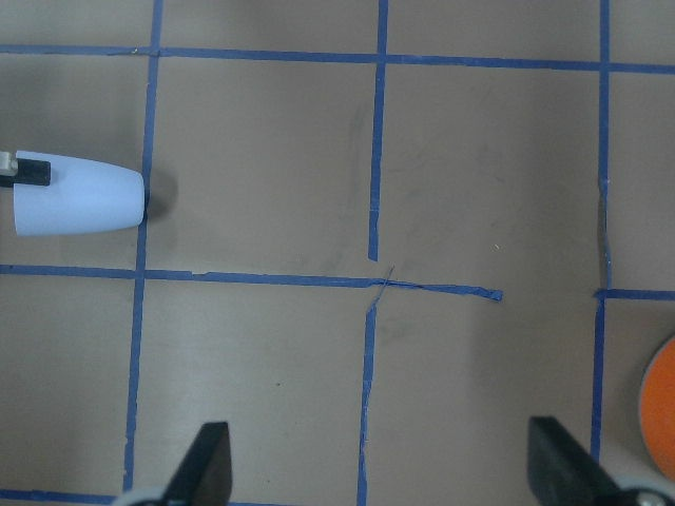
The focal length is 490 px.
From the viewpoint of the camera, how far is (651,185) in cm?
51.0

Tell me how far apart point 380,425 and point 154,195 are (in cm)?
33.6

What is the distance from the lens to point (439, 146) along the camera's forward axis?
0.515 metres

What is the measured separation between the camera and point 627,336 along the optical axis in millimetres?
503

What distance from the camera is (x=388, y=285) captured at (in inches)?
20.05

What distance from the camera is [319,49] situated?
20.54 inches

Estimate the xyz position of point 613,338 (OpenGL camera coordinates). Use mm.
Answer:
(282, -87, -503)

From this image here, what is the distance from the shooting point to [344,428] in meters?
0.503

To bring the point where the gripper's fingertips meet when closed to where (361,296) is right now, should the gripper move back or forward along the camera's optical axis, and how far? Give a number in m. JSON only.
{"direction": "forward", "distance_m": 0.349}

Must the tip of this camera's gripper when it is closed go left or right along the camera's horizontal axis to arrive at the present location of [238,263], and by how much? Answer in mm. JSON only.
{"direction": "left", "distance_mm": 117}

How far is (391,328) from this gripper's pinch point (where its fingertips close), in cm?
35.0

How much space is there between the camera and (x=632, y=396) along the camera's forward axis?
500 millimetres

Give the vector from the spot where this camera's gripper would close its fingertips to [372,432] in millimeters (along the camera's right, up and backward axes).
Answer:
(23, -125, -342)

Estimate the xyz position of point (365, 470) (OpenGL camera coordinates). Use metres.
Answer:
(0.027, -0.221, -0.501)

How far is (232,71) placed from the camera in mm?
522

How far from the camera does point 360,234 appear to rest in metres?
0.512

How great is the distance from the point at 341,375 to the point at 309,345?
0.045 m

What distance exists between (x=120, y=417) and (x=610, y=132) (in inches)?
23.31

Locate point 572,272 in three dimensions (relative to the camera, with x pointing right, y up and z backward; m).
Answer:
(0.242, -0.018, -0.507)

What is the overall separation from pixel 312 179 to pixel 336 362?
192 mm

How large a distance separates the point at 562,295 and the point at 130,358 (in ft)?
1.488

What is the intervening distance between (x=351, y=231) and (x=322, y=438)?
0.706ft
